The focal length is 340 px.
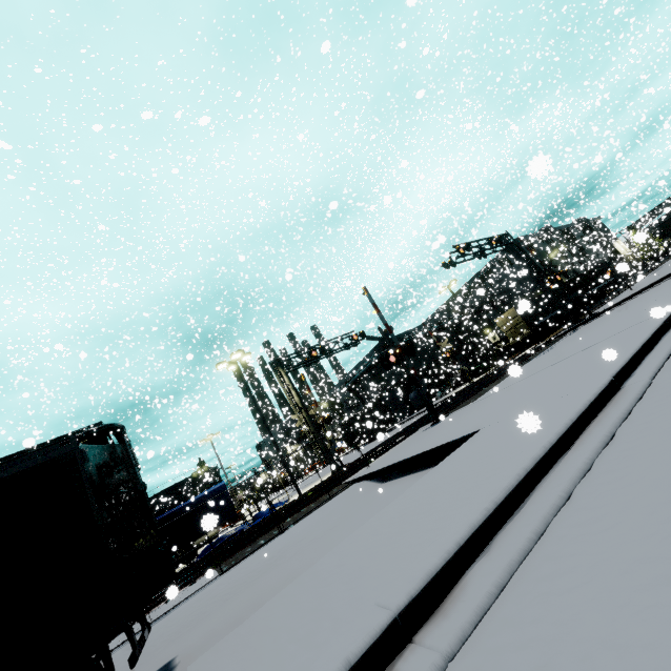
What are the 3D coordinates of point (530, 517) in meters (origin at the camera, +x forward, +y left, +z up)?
(3.11, -1.81, -1.69)

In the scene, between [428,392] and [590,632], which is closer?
[590,632]

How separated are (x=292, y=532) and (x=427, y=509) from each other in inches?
297

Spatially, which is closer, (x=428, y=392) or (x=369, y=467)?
(x=369, y=467)

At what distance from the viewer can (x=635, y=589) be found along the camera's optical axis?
6.23ft

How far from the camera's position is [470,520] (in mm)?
3210

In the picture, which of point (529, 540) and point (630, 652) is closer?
point (630, 652)

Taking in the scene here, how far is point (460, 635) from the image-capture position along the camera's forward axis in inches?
88.8

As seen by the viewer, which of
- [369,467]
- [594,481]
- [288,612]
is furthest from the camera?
[369,467]

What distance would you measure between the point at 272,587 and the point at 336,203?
304 inches

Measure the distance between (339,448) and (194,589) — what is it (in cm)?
6804

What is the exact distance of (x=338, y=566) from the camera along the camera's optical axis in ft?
14.1

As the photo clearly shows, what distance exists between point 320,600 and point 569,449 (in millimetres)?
3378

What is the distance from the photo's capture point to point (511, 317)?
111ft

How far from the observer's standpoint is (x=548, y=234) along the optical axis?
64.7 metres

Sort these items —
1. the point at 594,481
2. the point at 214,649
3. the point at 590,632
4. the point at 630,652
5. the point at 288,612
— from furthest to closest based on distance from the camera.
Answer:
the point at 214,649 → the point at 288,612 → the point at 594,481 → the point at 590,632 → the point at 630,652

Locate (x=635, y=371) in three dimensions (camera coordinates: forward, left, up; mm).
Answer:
(5600, -5007, -610)

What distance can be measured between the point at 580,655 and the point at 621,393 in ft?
14.6

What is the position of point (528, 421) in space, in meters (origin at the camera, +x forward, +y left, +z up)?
(2.18, -1.25, -0.56)

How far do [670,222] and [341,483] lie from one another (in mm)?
41996

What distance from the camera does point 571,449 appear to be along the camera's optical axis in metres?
4.03

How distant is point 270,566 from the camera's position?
29.5ft

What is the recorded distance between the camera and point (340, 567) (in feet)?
13.8
